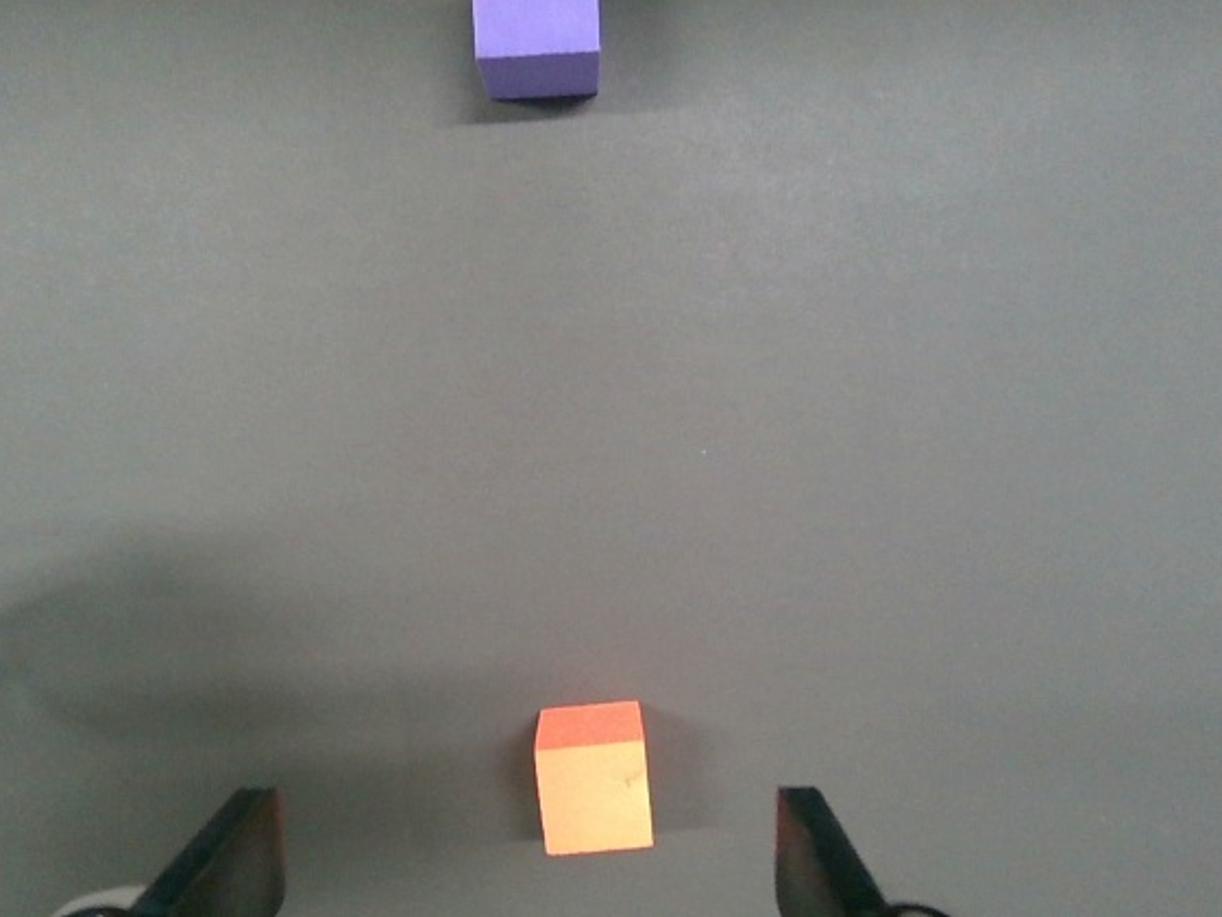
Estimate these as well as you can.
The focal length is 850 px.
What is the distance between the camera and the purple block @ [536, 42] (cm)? 41.1 centimeters
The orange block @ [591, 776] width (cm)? 6.1 centimeters
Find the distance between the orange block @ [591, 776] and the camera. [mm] 465 millimeters
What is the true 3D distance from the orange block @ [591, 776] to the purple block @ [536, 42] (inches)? 15.0 inches
